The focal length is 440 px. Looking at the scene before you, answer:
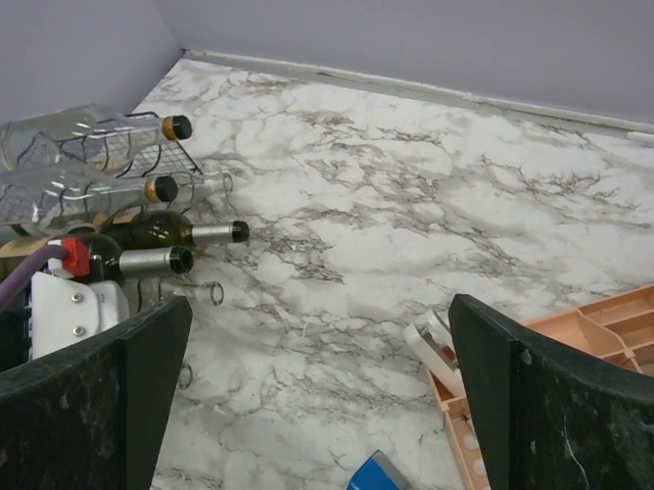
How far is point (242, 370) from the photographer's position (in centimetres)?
52.9

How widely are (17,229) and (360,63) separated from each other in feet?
1.81

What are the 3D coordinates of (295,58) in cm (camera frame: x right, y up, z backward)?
(-5.7, 34.0, -81.1)

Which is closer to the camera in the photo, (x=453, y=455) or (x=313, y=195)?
(x=453, y=455)

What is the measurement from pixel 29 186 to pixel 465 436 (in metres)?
0.56

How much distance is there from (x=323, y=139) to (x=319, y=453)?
1.477ft

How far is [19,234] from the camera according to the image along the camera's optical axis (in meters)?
0.51

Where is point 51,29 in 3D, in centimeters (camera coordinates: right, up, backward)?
(-45.0, 35.4, -72.9)

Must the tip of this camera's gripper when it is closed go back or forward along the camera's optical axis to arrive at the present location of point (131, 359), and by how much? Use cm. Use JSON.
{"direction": "back", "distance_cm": 4.3}

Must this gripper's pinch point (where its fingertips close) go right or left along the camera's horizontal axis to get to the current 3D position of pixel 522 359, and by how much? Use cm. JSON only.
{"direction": "right", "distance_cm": 4.4}

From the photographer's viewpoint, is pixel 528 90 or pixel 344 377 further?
pixel 528 90

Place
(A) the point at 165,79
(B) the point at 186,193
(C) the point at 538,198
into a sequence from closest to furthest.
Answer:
(C) the point at 538,198
(B) the point at 186,193
(A) the point at 165,79

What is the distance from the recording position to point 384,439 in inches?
17.84

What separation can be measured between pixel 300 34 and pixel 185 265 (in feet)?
1.65

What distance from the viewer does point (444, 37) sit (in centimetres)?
62.9

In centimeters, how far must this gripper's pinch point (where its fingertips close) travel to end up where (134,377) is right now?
6.2

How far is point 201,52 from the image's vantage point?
2.988 ft

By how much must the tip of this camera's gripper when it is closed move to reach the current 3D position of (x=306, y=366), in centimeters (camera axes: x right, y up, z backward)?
(-2.2, -12.2, -36.4)

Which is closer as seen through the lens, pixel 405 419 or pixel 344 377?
pixel 405 419

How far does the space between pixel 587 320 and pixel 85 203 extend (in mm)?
544

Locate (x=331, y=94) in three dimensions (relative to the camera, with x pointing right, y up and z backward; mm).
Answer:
(8, 253, -745)

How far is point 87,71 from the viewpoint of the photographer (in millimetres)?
800

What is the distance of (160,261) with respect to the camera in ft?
1.44

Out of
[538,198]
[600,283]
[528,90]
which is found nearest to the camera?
[600,283]

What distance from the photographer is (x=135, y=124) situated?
57.0 cm

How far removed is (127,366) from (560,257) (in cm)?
51.4

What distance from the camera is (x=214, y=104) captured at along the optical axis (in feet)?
2.63
